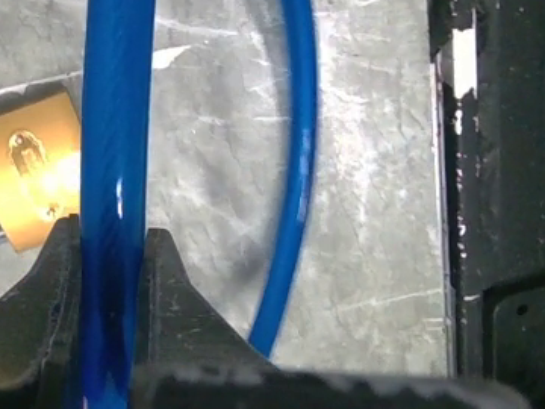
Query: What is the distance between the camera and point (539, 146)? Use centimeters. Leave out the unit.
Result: 32.2
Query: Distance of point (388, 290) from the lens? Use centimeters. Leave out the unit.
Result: 33.4
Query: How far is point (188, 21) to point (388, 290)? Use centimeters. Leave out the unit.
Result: 16.4
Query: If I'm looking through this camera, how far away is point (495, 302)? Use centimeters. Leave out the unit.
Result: 34.8
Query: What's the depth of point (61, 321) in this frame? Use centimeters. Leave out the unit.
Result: 8.8
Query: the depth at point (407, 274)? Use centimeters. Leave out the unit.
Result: 33.4
